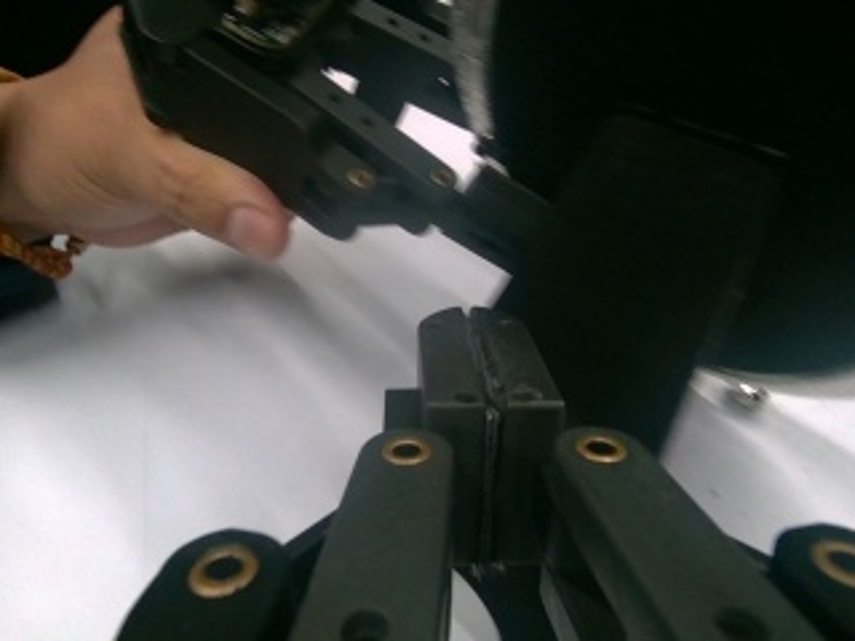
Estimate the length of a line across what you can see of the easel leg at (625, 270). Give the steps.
Actual size ≈ 4.1 cm
Edges: (550, 234), (724, 318)
Size in pixels = sqrt((724 - 550)^2 + (318 - 234)^2) = 193 px
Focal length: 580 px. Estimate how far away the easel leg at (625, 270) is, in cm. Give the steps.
Distance from the camera = focal length * actual size / size in pixels = 580 * 4.1 / 193 = 12.3 cm
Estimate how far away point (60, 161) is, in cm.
16.5
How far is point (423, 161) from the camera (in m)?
0.15
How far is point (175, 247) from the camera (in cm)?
27.3
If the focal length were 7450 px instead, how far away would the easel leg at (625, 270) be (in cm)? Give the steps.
Distance from the camera = focal length * actual size / size in pixels = 7450 * 4.1 / 193 = 158.3 cm
